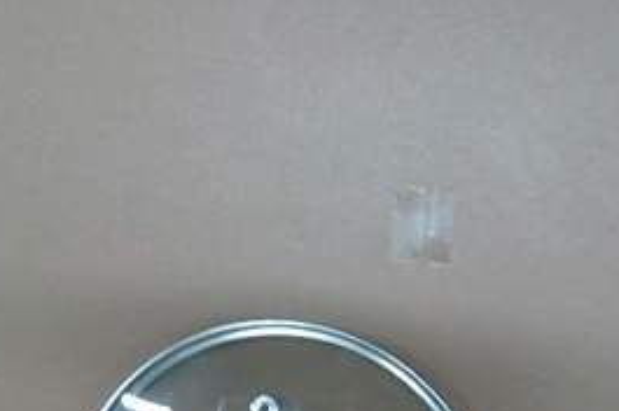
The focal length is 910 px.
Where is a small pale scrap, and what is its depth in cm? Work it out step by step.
Position in the image: (426, 209)
Edges: (420, 263), (425, 189)
Size in pixels = √((425 − 420)² + (263 − 189)²) = 74 px
True size ≈ 3.0 cm
Distance from the camera = focal length × true size ÷ size in pixels = 910 × 3.0 ÷ 74 = 36.9 cm
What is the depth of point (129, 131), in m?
0.37
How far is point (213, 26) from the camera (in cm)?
36.9
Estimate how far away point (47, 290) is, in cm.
37.8
